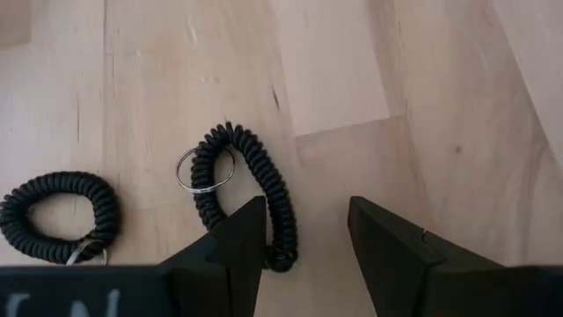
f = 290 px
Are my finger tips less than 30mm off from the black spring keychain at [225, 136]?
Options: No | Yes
No
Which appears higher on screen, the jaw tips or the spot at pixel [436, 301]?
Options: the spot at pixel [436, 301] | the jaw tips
the jaw tips
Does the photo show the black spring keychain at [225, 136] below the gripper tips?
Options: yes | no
no
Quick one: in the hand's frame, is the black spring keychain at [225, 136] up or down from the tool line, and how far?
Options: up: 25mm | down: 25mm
up: 25mm
